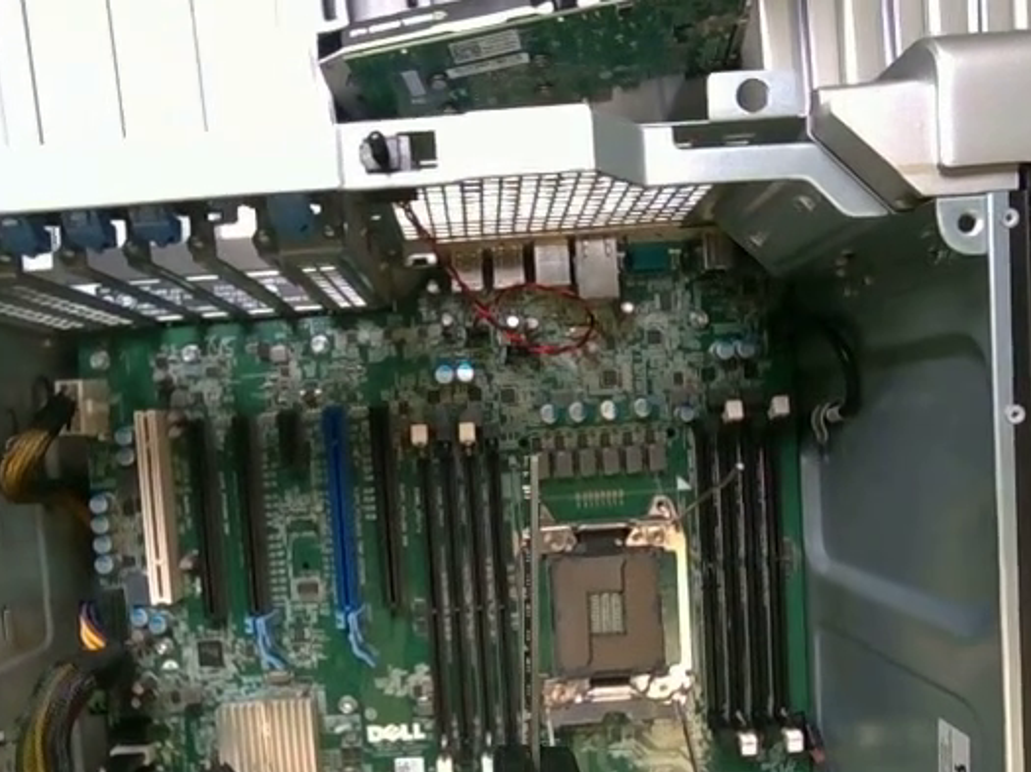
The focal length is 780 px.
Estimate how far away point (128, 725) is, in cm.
35.4
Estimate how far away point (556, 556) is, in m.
0.35
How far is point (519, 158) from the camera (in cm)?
19.5
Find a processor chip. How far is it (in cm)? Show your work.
Position in the image: (603, 598)
Edge pixels: (604, 555), (610, 679)
Apparent size = √((610 − 604)² + (679 − 555)²) = 124 px
True size ≈ 5.7 cm
Depth = focal length × true size / apparent size = 780 × 5.7 / 124 = 35.9 cm
